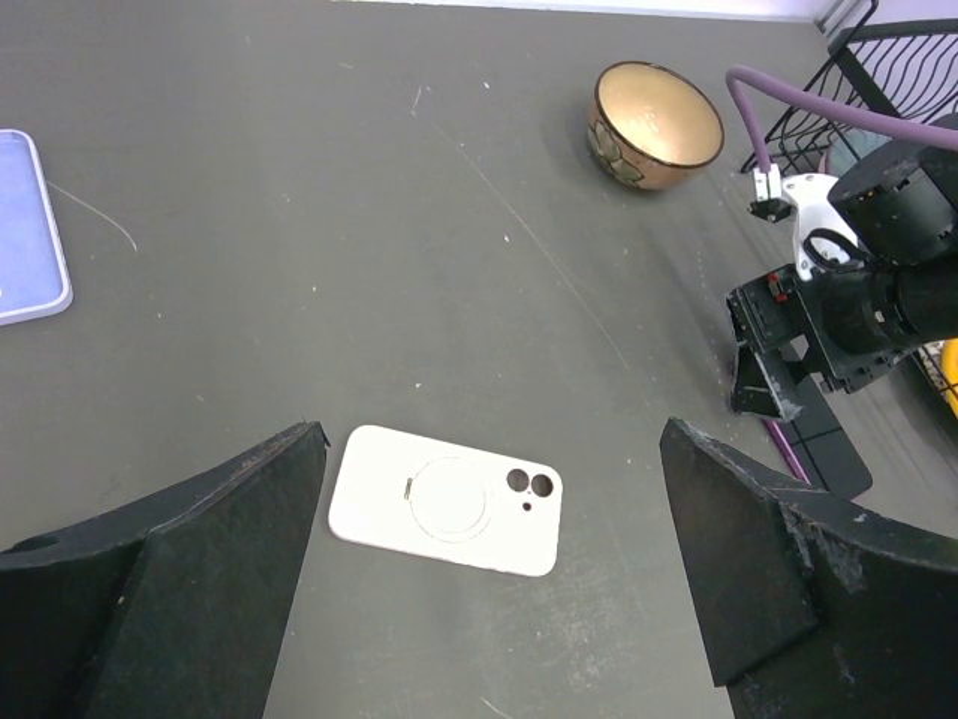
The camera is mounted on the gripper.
### Is the light blue case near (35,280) on the gripper's right or left side?
Options: left | right
left

### Distance from the jaw tips to the light blue case along the approach axis?
Options: 13.2 cm | 20.1 cm | 30.5 cm | 8.7 cm
20.1 cm

